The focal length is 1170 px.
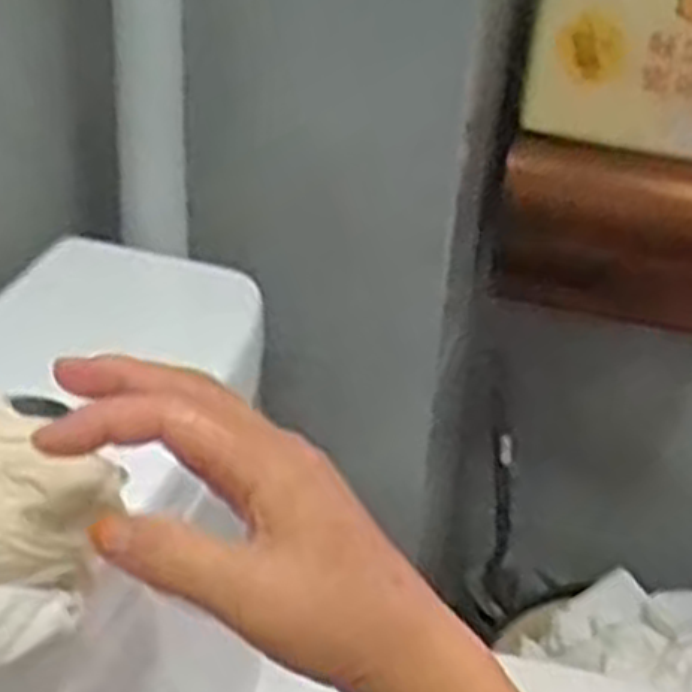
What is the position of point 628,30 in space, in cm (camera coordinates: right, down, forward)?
(19.3, -21.2, 83.6)

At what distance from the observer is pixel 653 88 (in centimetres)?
85.4

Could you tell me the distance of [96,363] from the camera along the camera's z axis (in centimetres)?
39.6

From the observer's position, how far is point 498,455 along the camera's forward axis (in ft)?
3.51

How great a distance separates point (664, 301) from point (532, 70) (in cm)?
20.1

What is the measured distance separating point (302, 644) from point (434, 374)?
1.728 feet

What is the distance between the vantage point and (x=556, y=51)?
0.85 m

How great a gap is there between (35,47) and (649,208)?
0.44 metres

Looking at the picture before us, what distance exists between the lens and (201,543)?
13.52 inches

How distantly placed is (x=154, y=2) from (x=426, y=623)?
444 millimetres

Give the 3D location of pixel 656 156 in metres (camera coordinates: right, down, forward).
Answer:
(0.225, -0.134, 0.872)

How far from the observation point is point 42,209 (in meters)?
0.76

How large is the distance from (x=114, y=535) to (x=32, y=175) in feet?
1.48

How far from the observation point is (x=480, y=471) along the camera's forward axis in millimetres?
1075

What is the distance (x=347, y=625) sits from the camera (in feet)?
1.13

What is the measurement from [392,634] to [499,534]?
793 millimetres

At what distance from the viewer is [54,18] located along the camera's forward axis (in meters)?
0.73

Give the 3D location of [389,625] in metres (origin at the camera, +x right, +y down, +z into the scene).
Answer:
(0.013, 0.085, 0.348)
